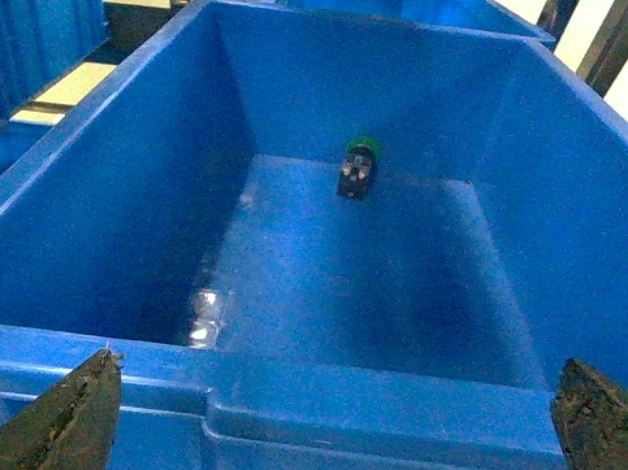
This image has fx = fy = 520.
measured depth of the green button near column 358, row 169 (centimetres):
56.4
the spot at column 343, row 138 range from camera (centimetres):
61.7
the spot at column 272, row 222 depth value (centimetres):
52.7
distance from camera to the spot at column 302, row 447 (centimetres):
15.0
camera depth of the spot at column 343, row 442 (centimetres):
14.8
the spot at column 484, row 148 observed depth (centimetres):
61.1
